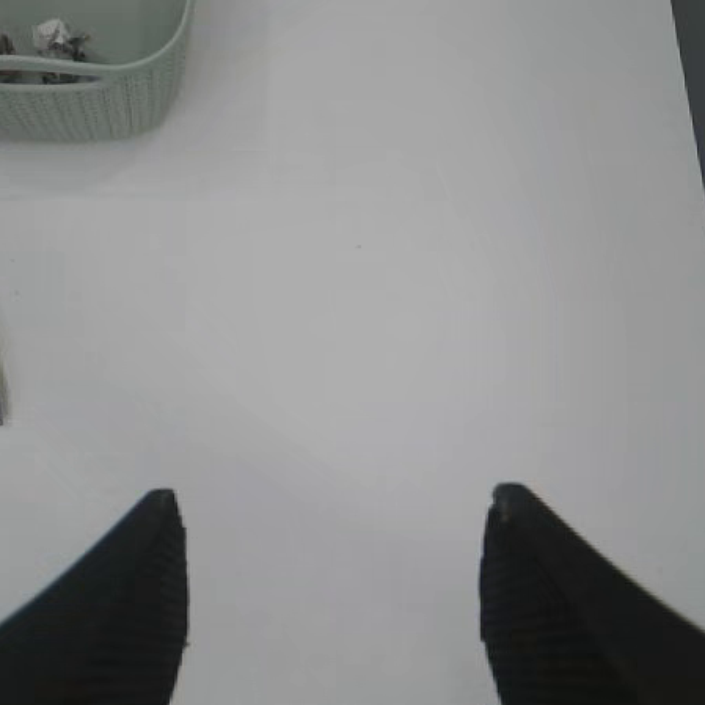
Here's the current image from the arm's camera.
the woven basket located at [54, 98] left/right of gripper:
left
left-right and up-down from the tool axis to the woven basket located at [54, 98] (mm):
left by 123, up by 29
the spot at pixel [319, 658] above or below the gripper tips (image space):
below
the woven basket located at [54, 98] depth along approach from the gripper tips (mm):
279
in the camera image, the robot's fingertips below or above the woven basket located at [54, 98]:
below
